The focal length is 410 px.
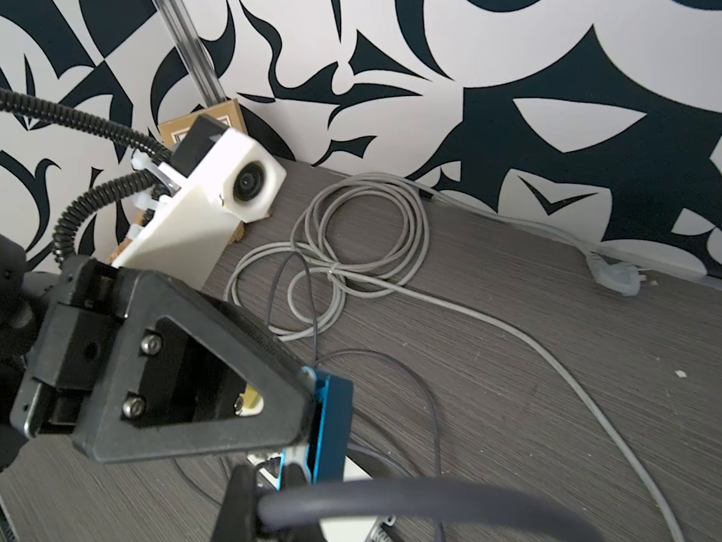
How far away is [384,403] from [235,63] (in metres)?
0.570

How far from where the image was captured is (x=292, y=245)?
2.128 feet

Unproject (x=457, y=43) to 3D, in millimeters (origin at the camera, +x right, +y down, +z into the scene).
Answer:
(102, -239, 484)

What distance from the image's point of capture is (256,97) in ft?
2.364

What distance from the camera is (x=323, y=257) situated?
610 mm

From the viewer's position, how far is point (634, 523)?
431mm

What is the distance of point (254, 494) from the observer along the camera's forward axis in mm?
80

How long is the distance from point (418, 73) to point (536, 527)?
53.7 centimetres

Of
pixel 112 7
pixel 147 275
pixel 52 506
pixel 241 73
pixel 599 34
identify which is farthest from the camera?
pixel 241 73

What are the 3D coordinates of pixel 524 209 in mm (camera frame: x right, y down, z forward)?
(213, -80, 622)

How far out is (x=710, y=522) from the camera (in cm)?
42.7

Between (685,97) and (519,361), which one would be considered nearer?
(685,97)

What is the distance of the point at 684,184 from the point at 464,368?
0.281 m

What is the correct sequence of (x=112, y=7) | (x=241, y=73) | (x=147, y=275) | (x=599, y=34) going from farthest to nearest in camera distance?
(x=241, y=73)
(x=112, y=7)
(x=599, y=34)
(x=147, y=275)

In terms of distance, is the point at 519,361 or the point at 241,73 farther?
the point at 241,73

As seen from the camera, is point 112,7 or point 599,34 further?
point 112,7

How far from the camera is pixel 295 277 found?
62.6cm

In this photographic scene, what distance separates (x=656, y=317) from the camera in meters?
0.524

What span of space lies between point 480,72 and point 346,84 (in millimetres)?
191

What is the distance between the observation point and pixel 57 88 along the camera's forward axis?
52.5 cm

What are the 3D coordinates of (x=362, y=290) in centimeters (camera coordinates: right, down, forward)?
(-0.5, 2.5, 59.9)

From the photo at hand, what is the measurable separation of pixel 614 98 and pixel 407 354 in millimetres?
329

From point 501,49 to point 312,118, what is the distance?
32.1cm
